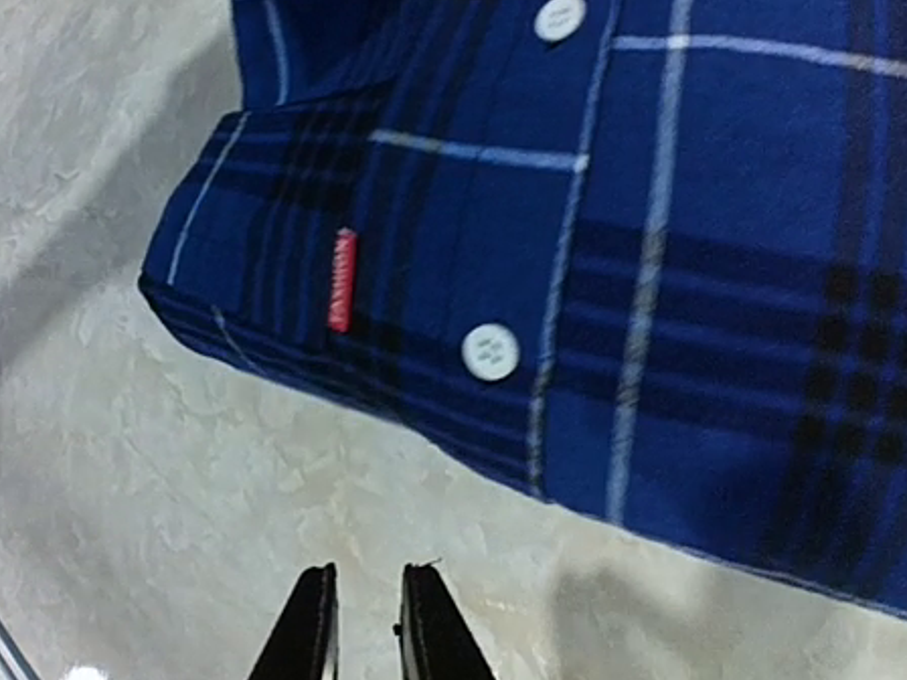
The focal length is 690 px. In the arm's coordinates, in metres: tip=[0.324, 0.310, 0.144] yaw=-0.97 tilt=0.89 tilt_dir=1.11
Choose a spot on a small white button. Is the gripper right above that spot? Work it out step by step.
Small white button: at (488, 345)
Spot straight below the gripper: (584, 509)
Offset right in the picture ≈ 0.000 m
Offset up in the picture ≈ 0.045 m
Picture right, in the arm's axes = (cos(yaw), sin(yaw)) = (cos(-0.97), sin(-0.97)) = (0.565, -0.825)
Picture up, in the arm's axes = (-sin(yaw), cos(yaw)) = (0.825, 0.565)
Move = offset right · picture right + offset up · picture up = 0.000 · (0.565, -0.825) + 0.045 · (0.825, 0.565) = (0.037, 0.025) m
Goal = tip + move = (0.324, 0.310) + (0.037, 0.025) = (0.361, 0.335) m
Distance to move = √(0.037² + 0.025²) = 0.045 m
Lined up (within 0.02 m)? 0.045 ≥ 0.02, so no
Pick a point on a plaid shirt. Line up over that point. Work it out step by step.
Plaid shirt: at (723, 201)
Spot straight below the gripper: (584, 509)
Offset right in the picture ≈ 0.056 m
Offset up in the picture ≈ 0.066 m
Picture right, in the arm's axes = (cos(yaw), sin(yaw)) = (cos(-0.97), sin(-0.97)) = (0.565, -0.825)
Picture up, in the arm's axes = (-sin(yaw), cos(yaw)) = (0.825, 0.565)
Move = offset right · picture right + offset up · picture up = 0.056 · (0.565, -0.825) + 0.066 · (0.825, 0.565) = (0.086, -0.009) m
Goal = tip + move = (0.324, 0.310) + (0.086, -0.009) = (0.410, 0.301) m
Distance to move = √(0.086² + (-0.009)²) = 0.086 m
Lined up already (within 0.02 m)? 0.086 ≥ 0.02, so no
